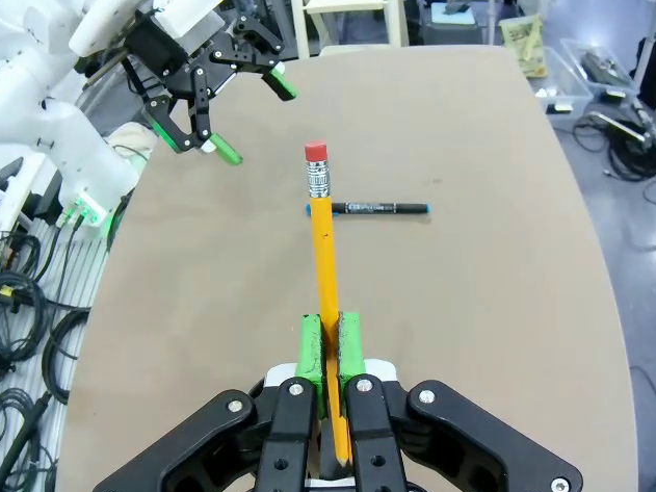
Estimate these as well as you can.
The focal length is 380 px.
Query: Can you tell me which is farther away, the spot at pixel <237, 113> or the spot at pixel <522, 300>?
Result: spot at pixel <237, 113>
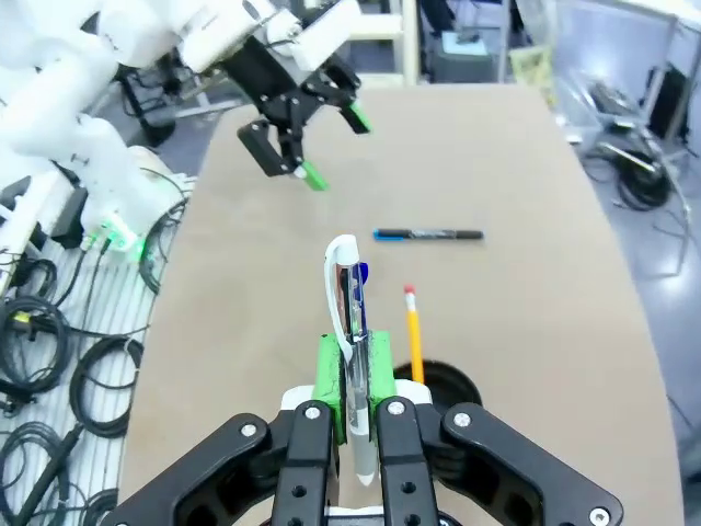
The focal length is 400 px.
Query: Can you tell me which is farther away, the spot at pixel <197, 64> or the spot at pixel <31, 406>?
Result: spot at pixel <31, 406>
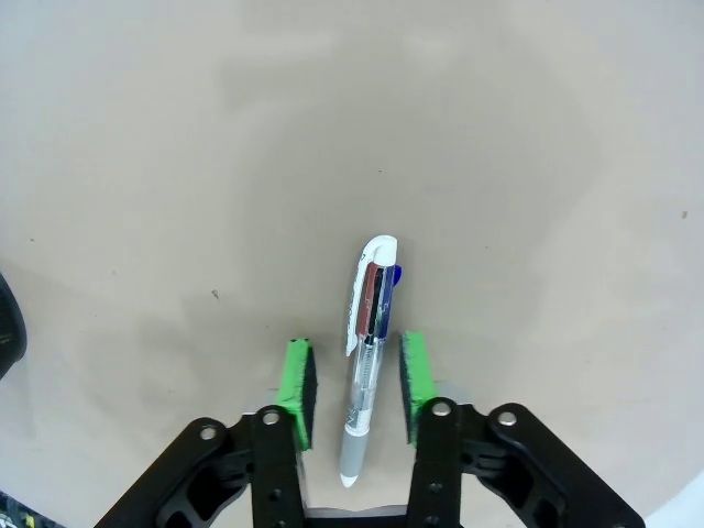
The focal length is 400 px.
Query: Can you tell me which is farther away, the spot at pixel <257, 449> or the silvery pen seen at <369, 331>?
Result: silvery pen seen at <369, 331>
